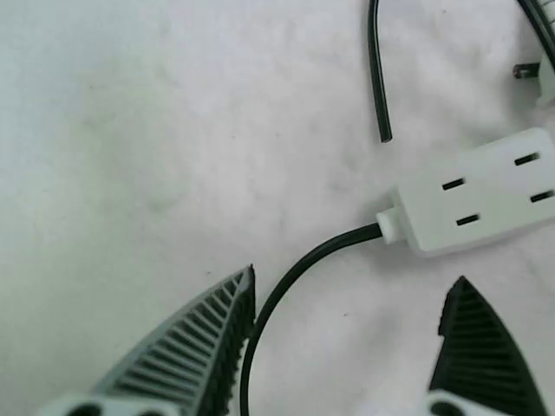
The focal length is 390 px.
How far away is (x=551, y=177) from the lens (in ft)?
0.380

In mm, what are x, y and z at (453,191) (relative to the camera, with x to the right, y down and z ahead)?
(54, -5, 119)

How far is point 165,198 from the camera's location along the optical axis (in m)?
0.160

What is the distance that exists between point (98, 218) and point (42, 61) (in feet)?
0.254

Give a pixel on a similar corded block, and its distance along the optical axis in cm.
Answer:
[475,198], 11.8 cm

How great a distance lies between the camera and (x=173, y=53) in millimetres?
162

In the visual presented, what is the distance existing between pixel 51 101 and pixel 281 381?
15.4 centimetres

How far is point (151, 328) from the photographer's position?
0.158m

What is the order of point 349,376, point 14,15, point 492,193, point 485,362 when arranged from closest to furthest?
point 485,362 → point 492,193 → point 349,376 → point 14,15

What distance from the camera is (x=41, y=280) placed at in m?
0.171

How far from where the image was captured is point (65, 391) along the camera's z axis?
16.6 centimetres

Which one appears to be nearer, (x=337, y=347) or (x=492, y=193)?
(x=492, y=193)

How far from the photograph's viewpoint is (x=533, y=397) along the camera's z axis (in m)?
0.075

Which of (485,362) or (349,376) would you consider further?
(349,376)

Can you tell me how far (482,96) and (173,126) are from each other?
11.7 cm

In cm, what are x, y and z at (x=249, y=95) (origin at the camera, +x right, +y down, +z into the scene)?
(-1.1, -4.5, 15.4)

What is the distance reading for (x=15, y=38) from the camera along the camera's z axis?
7.09 inches

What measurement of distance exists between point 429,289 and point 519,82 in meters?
0.077
